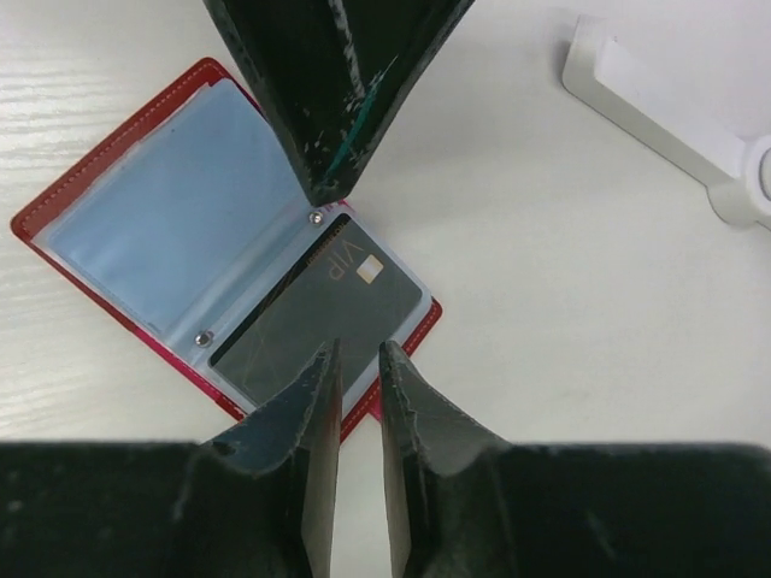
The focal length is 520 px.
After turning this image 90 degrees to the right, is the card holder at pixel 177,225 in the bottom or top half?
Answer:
Top
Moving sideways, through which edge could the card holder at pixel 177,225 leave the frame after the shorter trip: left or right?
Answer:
Left
